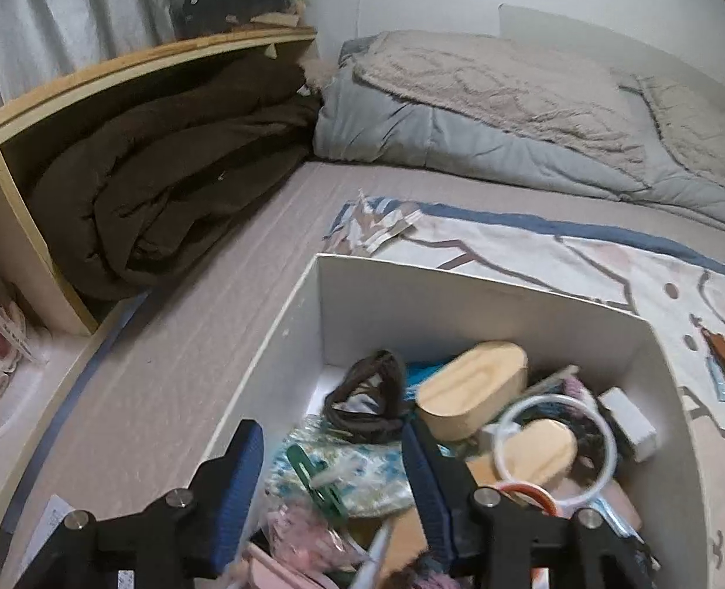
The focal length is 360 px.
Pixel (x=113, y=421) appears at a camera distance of 272 millimeters.
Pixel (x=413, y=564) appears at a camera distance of 135 millimeters.
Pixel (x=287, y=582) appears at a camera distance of 115 millimeters.
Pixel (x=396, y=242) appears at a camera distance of 447 millimeters.
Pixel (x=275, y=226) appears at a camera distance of 530 millimeters.
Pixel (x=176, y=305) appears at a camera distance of 397 millimeters.
